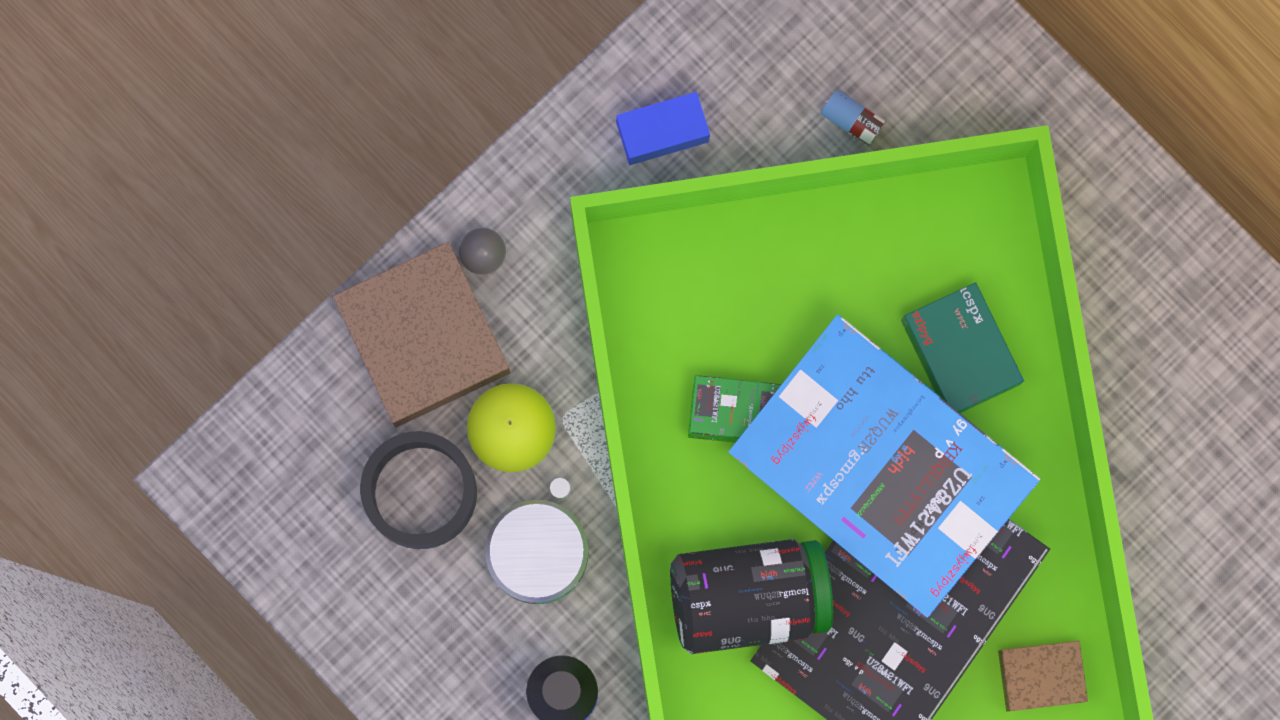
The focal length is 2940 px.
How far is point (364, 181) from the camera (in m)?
3.22
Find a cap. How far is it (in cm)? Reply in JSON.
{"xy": [560, 489], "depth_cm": 243.0}
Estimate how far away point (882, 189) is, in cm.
249.6
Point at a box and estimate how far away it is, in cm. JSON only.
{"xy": [962, 349], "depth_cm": 244.8}
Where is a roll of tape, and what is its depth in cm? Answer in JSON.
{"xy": [402, 446], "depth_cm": 242.8}
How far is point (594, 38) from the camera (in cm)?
324.6
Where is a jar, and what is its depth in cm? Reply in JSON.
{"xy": [751, 595], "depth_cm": 233.3}
